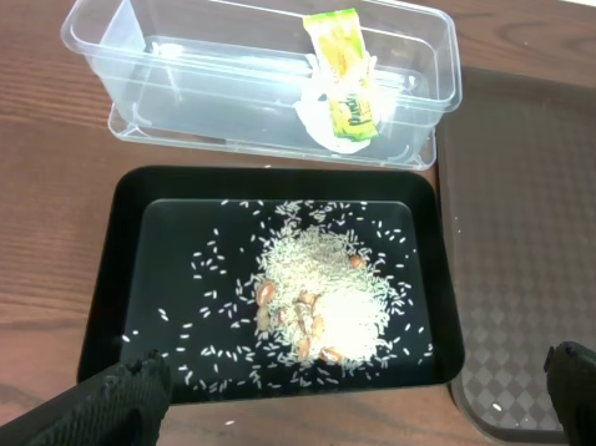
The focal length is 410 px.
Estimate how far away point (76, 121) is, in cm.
39.2
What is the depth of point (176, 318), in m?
0.323
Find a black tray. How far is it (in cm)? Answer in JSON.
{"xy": [170, 214], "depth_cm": 36.1}
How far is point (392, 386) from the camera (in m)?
0.328
